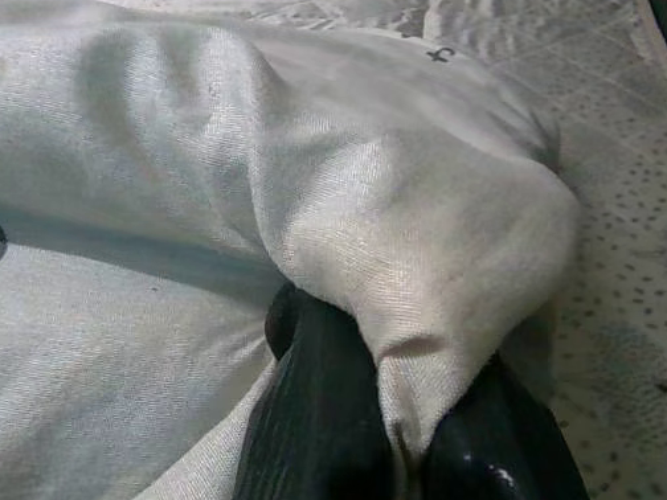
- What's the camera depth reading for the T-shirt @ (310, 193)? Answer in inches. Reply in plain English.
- 3.1 inches from the camera.
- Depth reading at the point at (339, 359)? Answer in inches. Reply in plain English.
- Estimated at 2.6 inches.
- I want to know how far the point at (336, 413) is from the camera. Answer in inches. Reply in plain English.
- The point at (336, 413) sits about 2.3 inches away.
